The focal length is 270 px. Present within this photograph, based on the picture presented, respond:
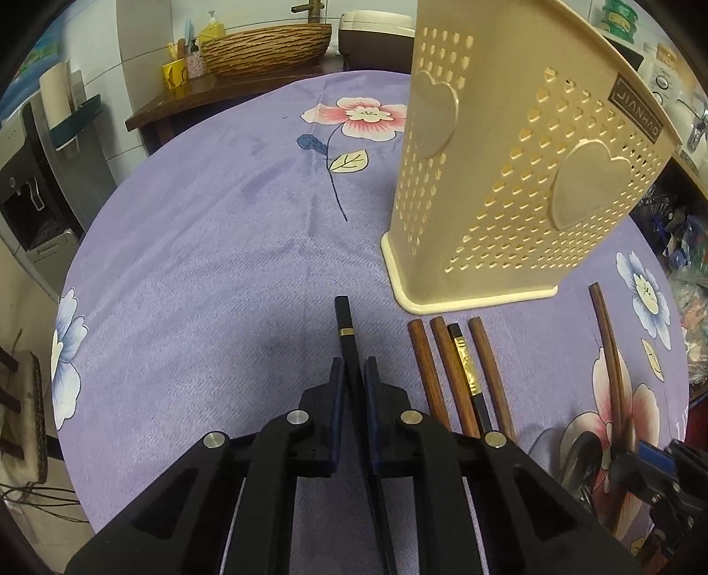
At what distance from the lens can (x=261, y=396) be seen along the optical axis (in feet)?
0.385

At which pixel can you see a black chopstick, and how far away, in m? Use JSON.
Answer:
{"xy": [345, 327], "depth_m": 0.135}

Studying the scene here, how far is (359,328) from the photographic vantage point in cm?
14.0

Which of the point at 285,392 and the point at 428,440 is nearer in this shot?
the point at 428,440

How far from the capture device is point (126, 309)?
13.1 cm

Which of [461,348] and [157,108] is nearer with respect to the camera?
[461,348]

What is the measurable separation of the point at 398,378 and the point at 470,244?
0.071 m

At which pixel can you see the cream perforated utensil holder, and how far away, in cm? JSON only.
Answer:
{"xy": [509, 177], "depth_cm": 7.1}

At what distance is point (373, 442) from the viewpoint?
7.2 cm

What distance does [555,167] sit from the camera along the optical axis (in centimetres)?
6.6

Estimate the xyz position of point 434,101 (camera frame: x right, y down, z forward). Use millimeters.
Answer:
(27, -67, 73)

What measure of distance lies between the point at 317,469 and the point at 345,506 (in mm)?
52

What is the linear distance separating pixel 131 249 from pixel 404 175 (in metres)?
0.203

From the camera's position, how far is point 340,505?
0.306 feet

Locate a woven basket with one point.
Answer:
(266, 44)

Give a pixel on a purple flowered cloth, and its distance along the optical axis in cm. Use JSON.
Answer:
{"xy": [213, 248], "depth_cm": 16.1}

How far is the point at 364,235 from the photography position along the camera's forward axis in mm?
175

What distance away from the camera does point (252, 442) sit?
72mm

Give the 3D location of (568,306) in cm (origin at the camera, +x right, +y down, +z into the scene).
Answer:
(16.3, 0.7, 16.0)

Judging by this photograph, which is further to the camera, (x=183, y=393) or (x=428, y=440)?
(x=183, y=393)

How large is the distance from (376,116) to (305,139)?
11.8cm
